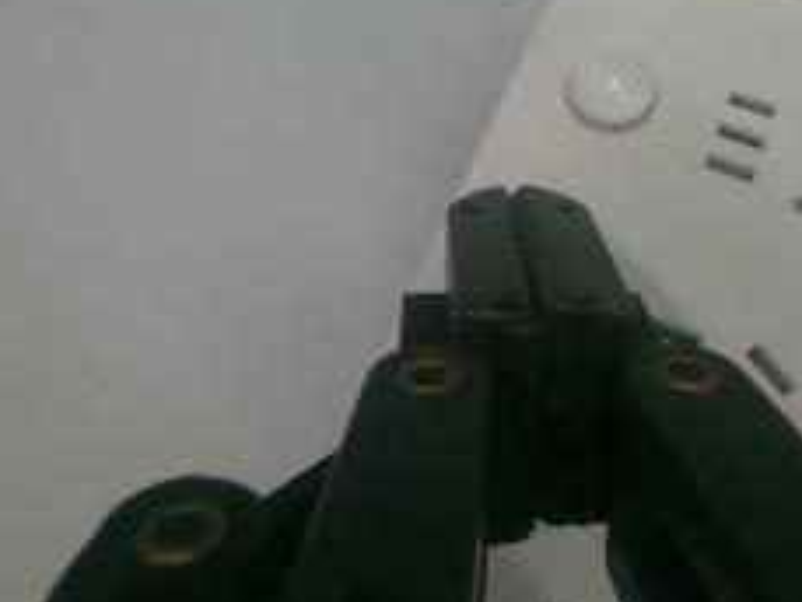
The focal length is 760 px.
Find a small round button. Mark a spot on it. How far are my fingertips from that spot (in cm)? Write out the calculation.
Where the fingertips would meet: at (489, 246), depth ~ 11.2 cm
Small round button: at (611, 89), depth ~ 12.7 cm
Ahead = object depth - fingertip depth = 12.7 - 11.2 = 1.5 cm
Right of the fingertips ~ 2.2 cm
Down from the fingertips ~ -2.5 cm
Straight-line distance = sqrt(ahead**2 + right**2 + down**2) = sqrt(1.5**2 + 2.2**2 + (-2.5)**2) = 3.7 cm
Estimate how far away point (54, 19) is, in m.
0.182
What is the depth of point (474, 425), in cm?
6.4
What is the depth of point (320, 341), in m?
0.149
